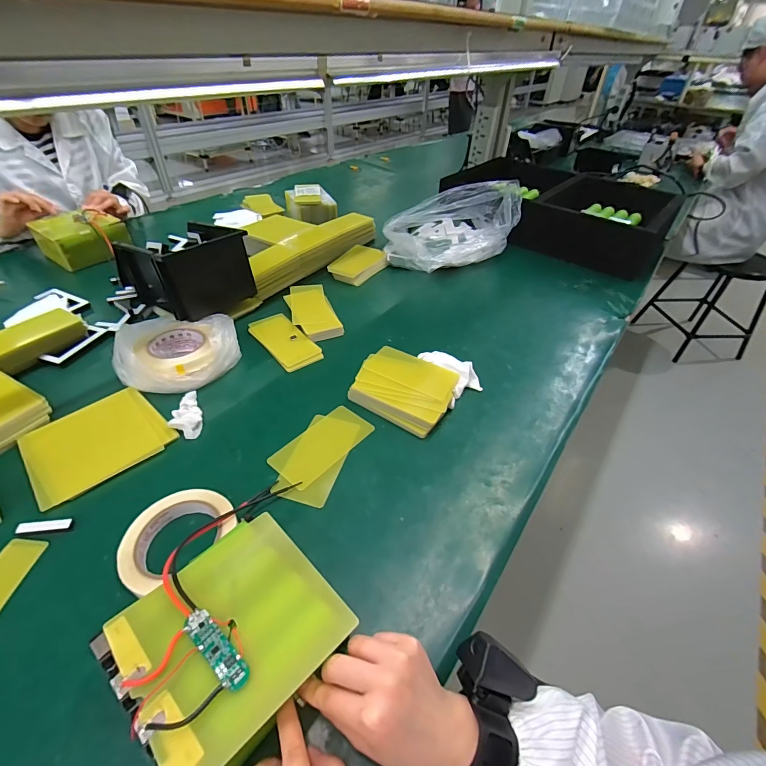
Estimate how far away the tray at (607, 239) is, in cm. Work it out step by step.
Endpoints: (524, 202), (664, 247)
Actual size ≈ 38.8 cm
Size in pixels = √((664 − 524)² + (247 − 202)²) = 147 px
Focal length ≈ 390 px
Distance from the camera = focal length × actual size ÷ size in pixels = 390 × 38.8 ÷ 147 = 102.9 cm
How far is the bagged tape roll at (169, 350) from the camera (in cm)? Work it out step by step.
Endpoints: (112, 357), (242, 353)
Actual size ≈ 20.6 cm
Size in pixels = √((242 − 112)² + (357 − 353)²) = 130 px
Distance from the camera = focal length × actual size ÷ size in pixels = 390 × 20.6 ÷ 130 = 61.8 cm
